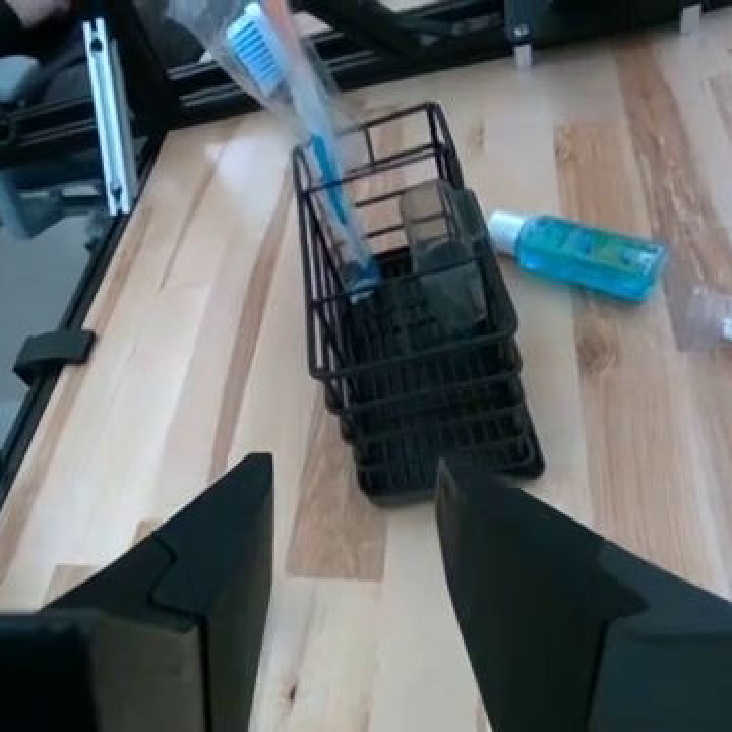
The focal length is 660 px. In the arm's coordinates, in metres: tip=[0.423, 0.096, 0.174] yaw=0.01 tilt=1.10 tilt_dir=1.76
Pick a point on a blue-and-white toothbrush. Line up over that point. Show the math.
Blue-and-white toothbrush: pixel (334, 198)
Going straight down, the gripper lands at: (484, 729)
Gap right in the image: about -0.022 m
Gap up in the image: about 0.209 m
Image right, in the arm's axes = (cos(yaw), sin(yaw)) = (cos(0.01), sin(0.01)) = (1.000, 0.010)
Image up, in the arm's axes = (-sin(yaw), cos(yaw)) = (-0.010, 1.000)
Move = gap right * image right + gap up * image up = -0.022 * (1.000, 0.010) + 0.209 * (-0.010, 1.000) = (-0.024, 0.209) m
New position = tip + move = (0.423, 0.096) + (-0.024, 0.209) = (0.399, 0.305) m
Length of the move = sqrt((-0.024)^2 + 0.209^2) = 0.210 m
Lined up already (within 0.02 m)? 0.210 >= 0.02, so no
